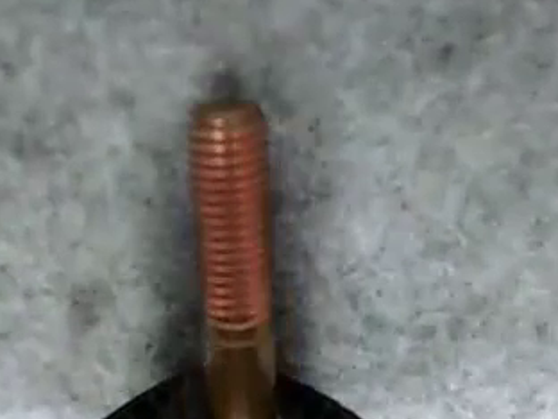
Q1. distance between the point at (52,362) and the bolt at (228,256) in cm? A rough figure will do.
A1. 3 cm

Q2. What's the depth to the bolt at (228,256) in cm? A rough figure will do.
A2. 10 cm

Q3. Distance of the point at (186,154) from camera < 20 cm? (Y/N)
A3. Y

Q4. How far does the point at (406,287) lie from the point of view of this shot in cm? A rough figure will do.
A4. 11 cm

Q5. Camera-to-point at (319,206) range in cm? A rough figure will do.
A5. 11 cm

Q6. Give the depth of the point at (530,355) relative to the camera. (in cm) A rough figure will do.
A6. 12 cm

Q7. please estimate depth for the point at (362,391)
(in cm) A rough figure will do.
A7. 12 cm

